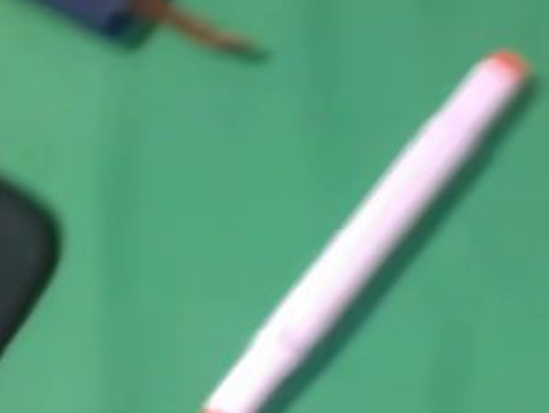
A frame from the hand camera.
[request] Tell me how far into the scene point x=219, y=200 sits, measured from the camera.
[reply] That's 0.371 metres.
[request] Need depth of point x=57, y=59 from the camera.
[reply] 0.393 metres.
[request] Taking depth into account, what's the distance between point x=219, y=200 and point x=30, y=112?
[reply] Around 0.076 metres, point to point.
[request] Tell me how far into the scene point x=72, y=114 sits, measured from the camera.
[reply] 0.387 metres or so.
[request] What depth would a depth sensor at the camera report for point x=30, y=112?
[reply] 0.390 metres.
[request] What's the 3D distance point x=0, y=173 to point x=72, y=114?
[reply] I get 0.032 metres.
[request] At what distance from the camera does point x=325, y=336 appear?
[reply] 0.356 metres.
